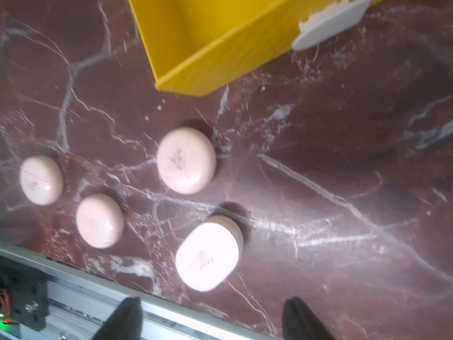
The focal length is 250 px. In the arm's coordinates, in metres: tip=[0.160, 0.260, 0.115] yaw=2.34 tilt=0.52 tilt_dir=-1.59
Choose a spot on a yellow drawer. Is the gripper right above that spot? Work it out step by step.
Yellow drawer: pixel (219, 10)
Spot straight below the gripper: (262, 224)
Offset right in the picture ≈ -0.034 m
Offset up in the picture ≈ 0.151 m
Picture right, in the arm's axes = (cos(yaw), sin(yaw)) = (cos(2.34), sin(2.34)) = (-0.696, 0.718)
Picture up, in the arm's axes = (-sin(yaw), cos(yaw)) = (-0.718, -0.696)
Move = offset right × picture right + offset up × picture up = -0.034 × (-0.696, 0.718) + 0.151 × (-0.718, -0.696) = (-0.085, -0.130) m
Target = tip + move = (0.160, 0.260) + (-0.085, -0.130) = (0.075, 0.130) m
Length of the move = √((-0.085)² + (-0.130)²) = 0.155 m
Lined up (within 0.02 m)? 0.155 ≥ 0.02, so no
